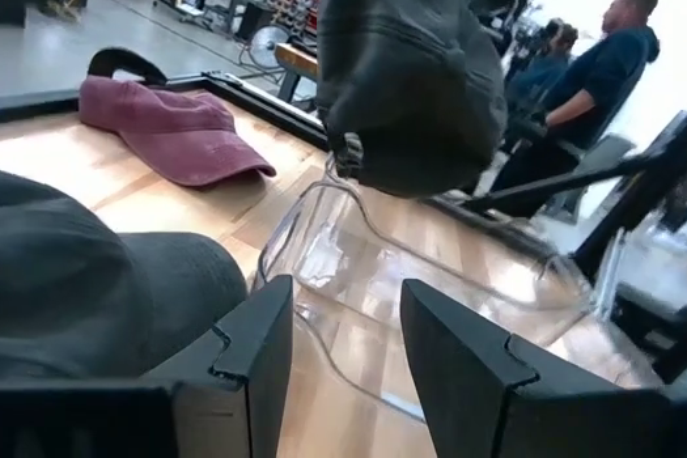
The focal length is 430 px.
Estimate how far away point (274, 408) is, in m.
0.08
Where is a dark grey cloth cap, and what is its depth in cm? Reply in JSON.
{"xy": [42, 296], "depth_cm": 20.7}
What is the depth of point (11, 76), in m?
2.56
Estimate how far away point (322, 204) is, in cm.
55.9
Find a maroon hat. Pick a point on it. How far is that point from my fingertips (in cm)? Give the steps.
Where the fingertips would meet: pixel (359, 300), depth ~ 11.0 cm
Maroon hat: pixel (176, 128), depth ~ 47.5 cm
Ahead = object depth - fingertip depth = 47.5 - 11.0 = 36.5 cm
Right of the fingertips ~ -17.2 cm
Down from the fingertips ~ -12.8 cm
Total distance = sqrt(ahead**2 + right**2 + down**2) = sqrt(36.5**2 + (-17.2)**2 + (-12.8)**2) = 42.3 cm
